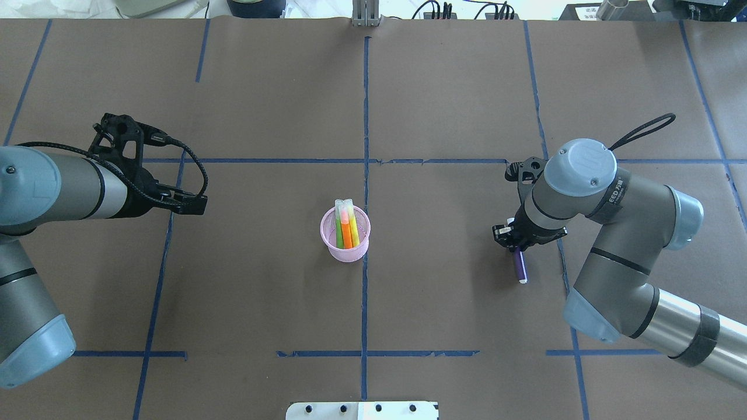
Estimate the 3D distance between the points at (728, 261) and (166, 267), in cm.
113.1
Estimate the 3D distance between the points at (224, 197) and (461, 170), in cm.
51.0
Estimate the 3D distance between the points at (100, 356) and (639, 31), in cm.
140.2
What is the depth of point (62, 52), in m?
0.989
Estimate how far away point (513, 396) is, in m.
0.734
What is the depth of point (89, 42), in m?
1.007
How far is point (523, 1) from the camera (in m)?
1.204
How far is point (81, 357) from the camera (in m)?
0.748
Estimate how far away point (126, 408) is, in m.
0.716
